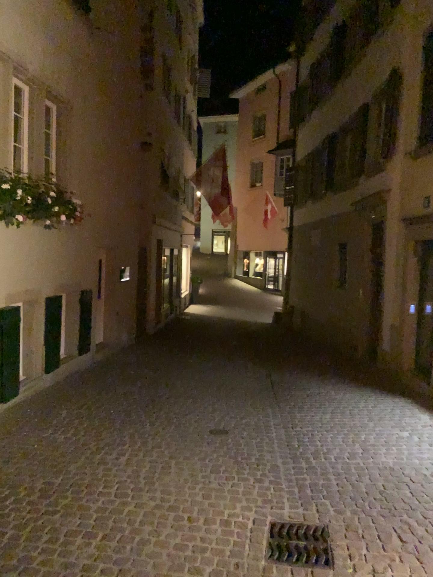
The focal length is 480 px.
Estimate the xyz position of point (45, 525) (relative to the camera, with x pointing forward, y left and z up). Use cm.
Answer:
(297, 106, -151)

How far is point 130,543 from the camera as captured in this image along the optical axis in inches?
112

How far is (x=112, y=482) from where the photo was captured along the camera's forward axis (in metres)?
3.61

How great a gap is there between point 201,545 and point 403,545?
1260 mm

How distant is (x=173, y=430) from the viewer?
15.7 feet

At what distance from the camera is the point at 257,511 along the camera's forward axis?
3.32 metres

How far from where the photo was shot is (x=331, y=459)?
4188mm

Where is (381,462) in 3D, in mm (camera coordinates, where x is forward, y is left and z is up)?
(4141, -1431, -1556)

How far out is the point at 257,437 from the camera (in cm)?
470

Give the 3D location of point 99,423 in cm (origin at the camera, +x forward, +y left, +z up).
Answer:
(490, 119, -145)

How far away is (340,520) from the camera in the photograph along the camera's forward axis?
3.23 metres

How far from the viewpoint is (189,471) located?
3877 mm

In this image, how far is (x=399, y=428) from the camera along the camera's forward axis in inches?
196

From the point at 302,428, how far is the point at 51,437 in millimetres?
2476
